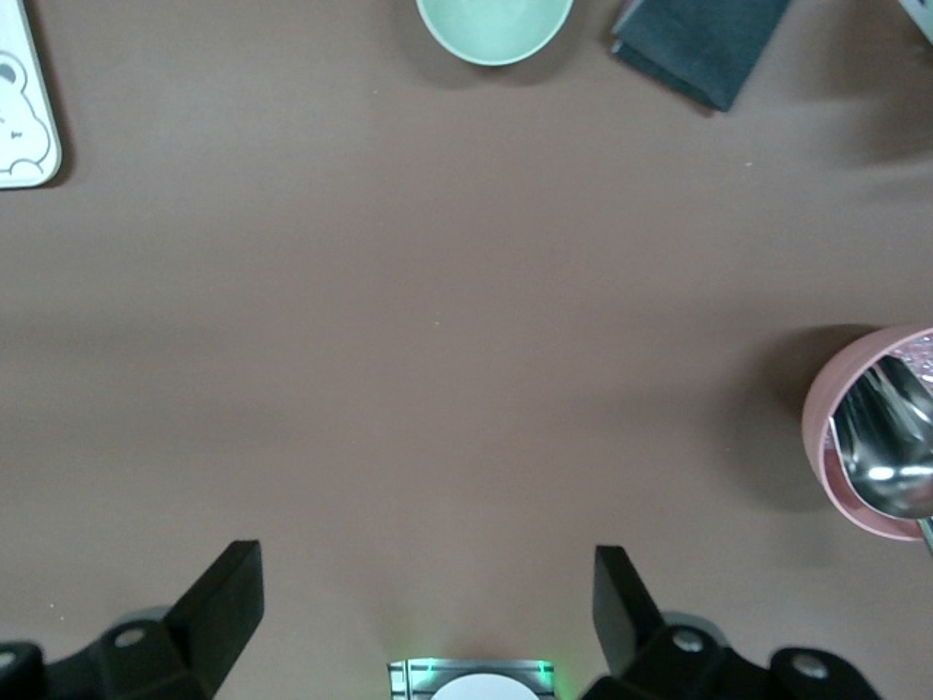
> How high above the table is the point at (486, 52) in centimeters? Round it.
Its height is 2cm.
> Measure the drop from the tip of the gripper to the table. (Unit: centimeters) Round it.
I'd estimate 39cm.
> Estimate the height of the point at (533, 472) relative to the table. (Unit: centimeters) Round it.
It's 0cm up.
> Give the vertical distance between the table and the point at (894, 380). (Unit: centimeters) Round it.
It's 5cm up.
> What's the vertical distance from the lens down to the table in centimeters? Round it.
It's 53cm up.
